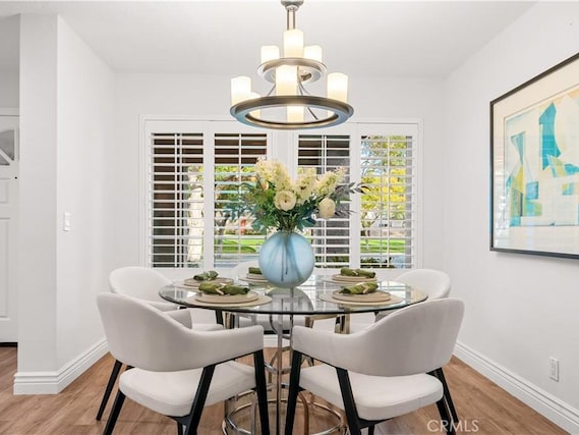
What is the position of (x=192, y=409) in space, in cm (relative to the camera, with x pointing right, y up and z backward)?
(-36, -71, -159)

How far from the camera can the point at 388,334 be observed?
156cm

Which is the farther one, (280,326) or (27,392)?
(27,392)

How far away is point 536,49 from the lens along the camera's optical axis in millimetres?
2731

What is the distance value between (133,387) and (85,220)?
2016 millimetres

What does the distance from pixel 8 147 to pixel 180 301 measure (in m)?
3.11

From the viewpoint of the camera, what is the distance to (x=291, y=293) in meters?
2.17

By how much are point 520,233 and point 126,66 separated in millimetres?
3453

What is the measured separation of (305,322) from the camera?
2658 mm

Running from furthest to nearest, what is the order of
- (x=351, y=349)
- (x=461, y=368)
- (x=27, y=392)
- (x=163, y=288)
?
1. (x=461, y=368)
2. (x=27, y=392)
3. (x=163, y=288)
4. (x=351, y=349)

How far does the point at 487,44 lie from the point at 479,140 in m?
0.72

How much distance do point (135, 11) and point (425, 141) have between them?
275 cm

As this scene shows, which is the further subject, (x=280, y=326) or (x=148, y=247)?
(x=148, y=247)

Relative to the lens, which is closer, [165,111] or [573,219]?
[573,219]

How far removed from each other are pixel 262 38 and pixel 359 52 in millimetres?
829

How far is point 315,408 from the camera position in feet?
8.72

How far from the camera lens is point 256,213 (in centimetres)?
221

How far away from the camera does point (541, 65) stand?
268 centimetres

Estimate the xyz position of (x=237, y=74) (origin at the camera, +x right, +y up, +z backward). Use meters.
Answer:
(-0.49, 1.33, -4.01)

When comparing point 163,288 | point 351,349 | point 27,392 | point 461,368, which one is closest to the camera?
point 351,349

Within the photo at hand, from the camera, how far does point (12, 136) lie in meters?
3.97

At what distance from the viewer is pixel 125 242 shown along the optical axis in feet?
13.1

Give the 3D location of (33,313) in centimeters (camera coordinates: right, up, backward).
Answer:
(-169, -63, -280)
